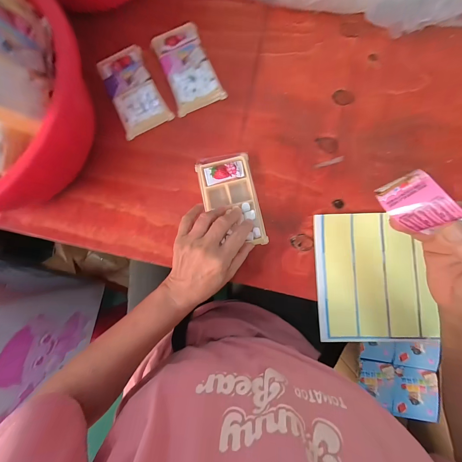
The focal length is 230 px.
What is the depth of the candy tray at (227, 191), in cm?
33.1
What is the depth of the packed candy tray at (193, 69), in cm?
35.1
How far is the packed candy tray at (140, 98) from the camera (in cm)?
34.9
